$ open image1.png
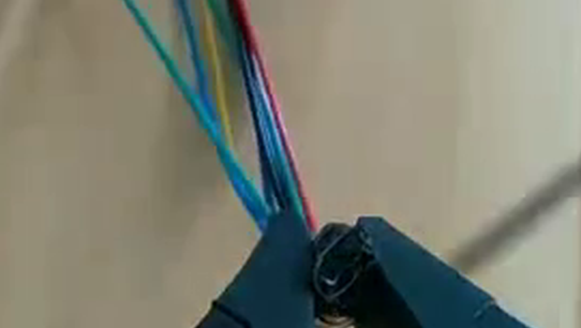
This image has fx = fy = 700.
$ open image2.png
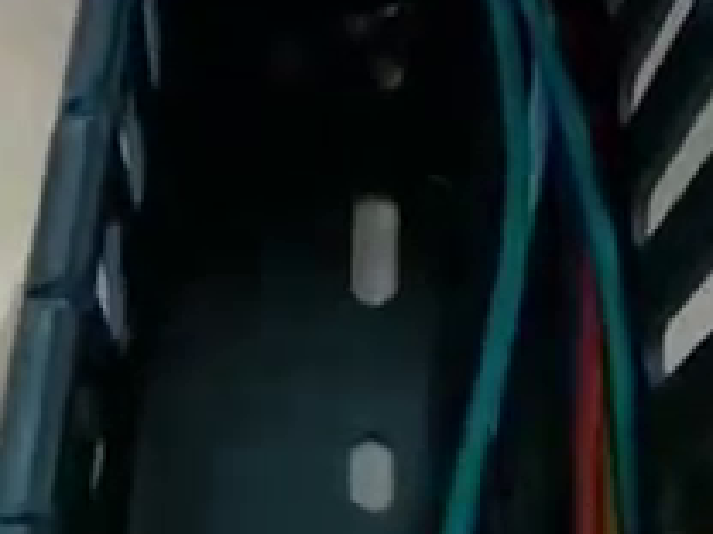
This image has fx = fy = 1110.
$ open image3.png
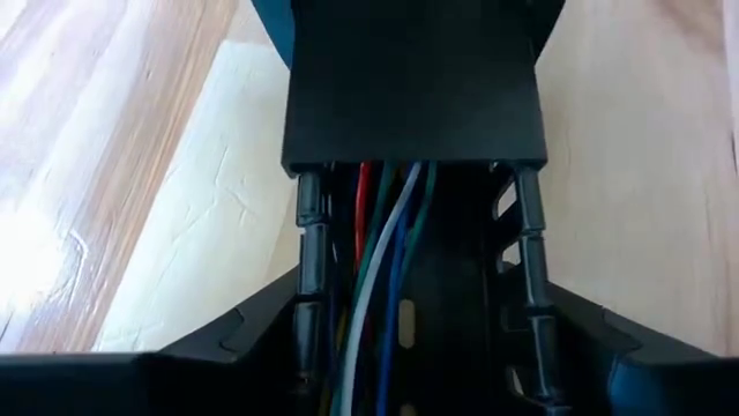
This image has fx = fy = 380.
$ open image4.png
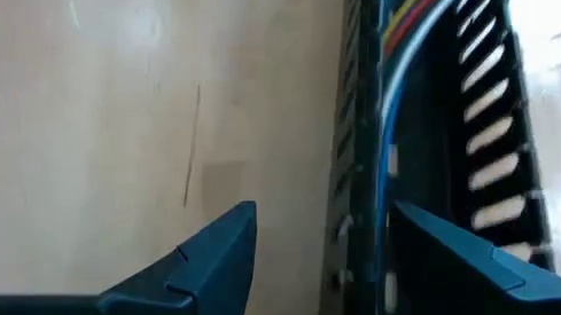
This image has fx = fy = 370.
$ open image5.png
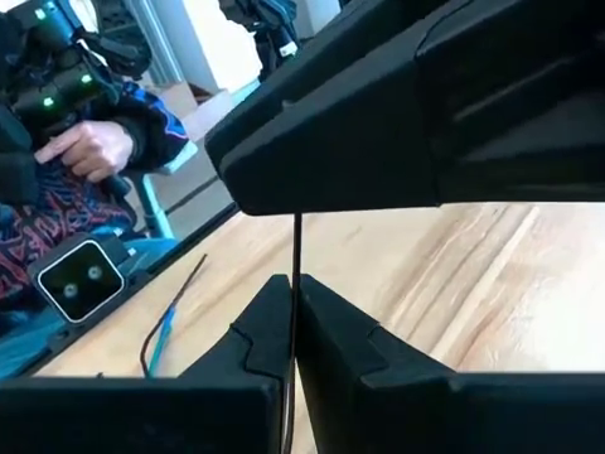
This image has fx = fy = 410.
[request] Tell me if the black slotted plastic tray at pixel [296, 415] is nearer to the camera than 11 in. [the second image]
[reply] yes
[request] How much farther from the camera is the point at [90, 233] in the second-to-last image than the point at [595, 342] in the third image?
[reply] 2.4 in
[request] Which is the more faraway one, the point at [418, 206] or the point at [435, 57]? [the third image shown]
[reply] the point at [418, 206]
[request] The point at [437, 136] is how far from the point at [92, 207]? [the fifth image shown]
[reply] 34.8 in
